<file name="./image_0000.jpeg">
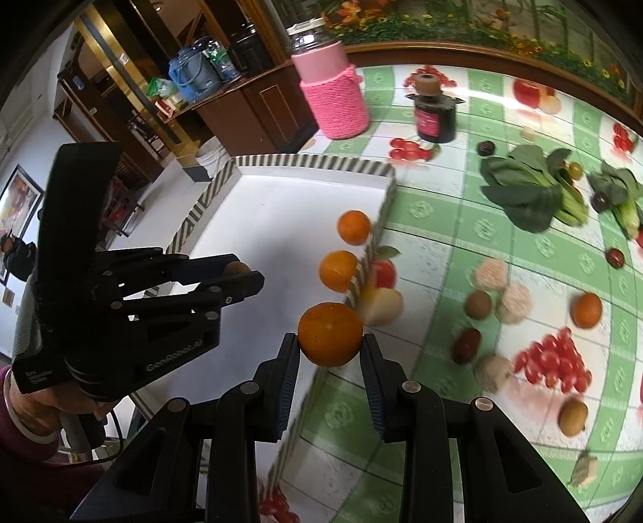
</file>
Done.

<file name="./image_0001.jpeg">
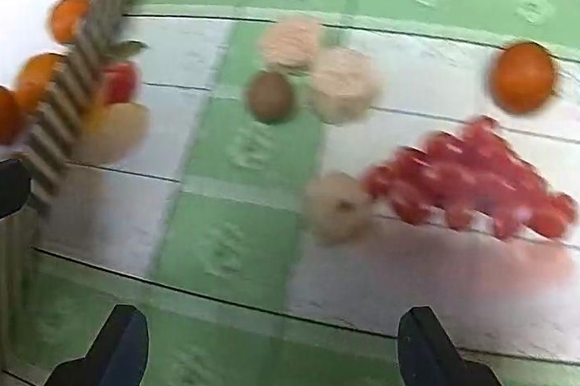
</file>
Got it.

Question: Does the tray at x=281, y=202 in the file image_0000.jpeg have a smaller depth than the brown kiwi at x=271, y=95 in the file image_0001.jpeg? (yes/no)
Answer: no

